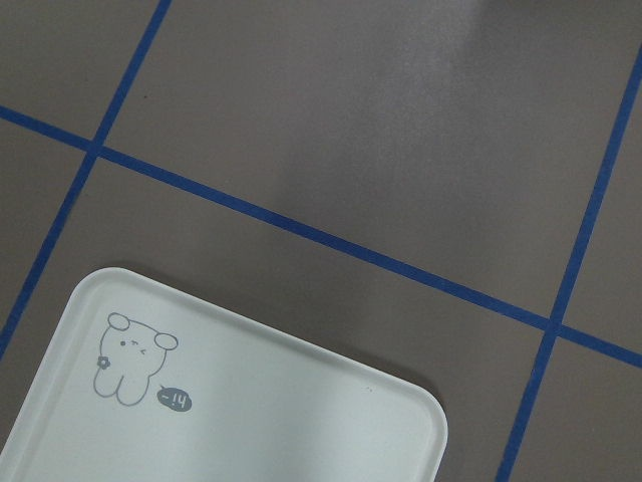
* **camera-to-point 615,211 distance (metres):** 0.38
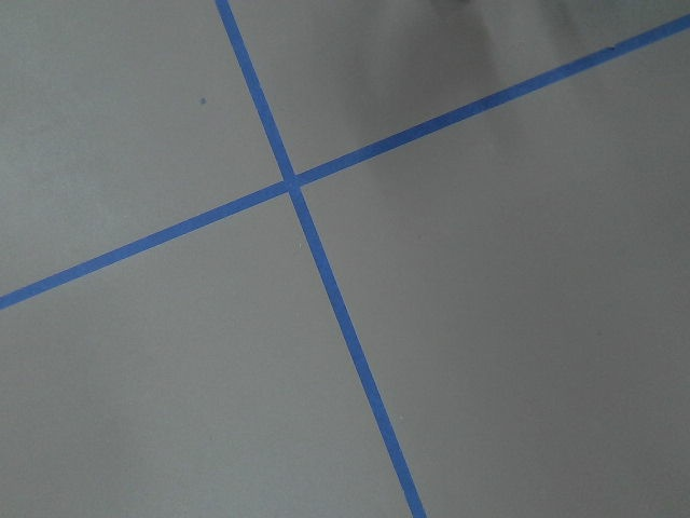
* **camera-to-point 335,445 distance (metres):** 0.40
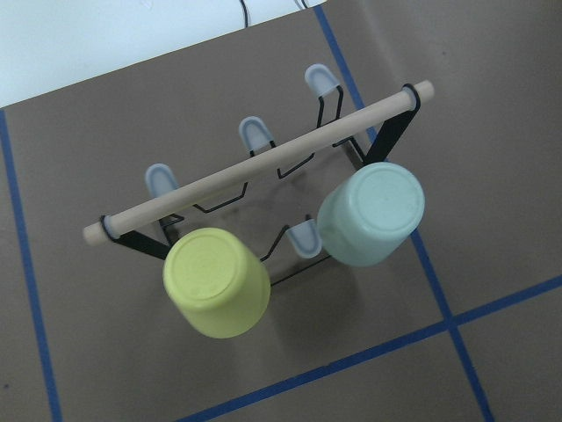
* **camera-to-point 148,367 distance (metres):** 0.41
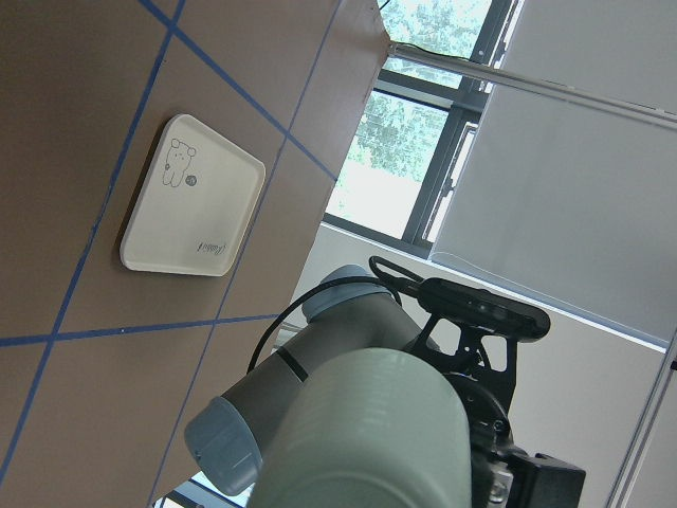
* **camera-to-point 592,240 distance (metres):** 2.21
